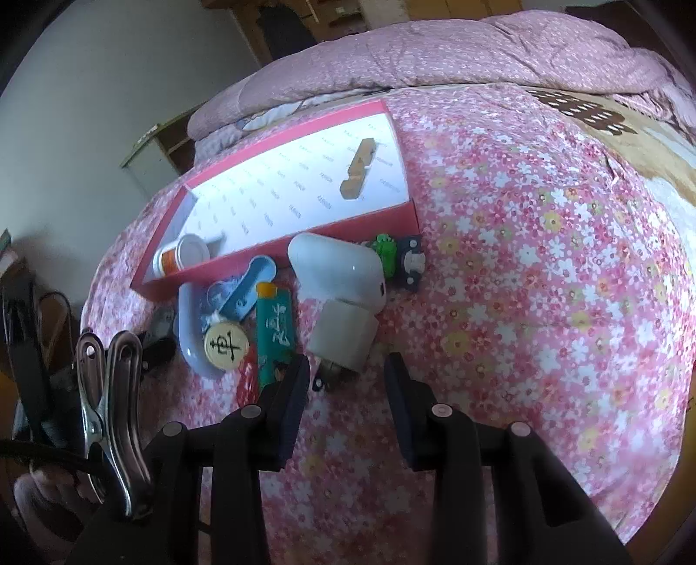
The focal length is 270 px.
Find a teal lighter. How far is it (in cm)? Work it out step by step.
Position in the image: (274, 322)
Edge pixels: (256, 336), (294, 335)
Size in pixels = √((294 - 256)² + (336 - 335)²) = 38 px
Physical size ≈ 2.2 cm
Depth = focal length · physical size / size in pixels = 270 · 2.2 / 38 = 15.6 cm
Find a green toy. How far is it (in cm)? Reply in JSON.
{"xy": [383, 246], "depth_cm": 14.3}
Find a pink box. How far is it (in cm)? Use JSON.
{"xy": [397, 220], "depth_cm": 14.3}
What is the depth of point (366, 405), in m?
0.125
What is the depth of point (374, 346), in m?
0.138
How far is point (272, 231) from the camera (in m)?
0.210
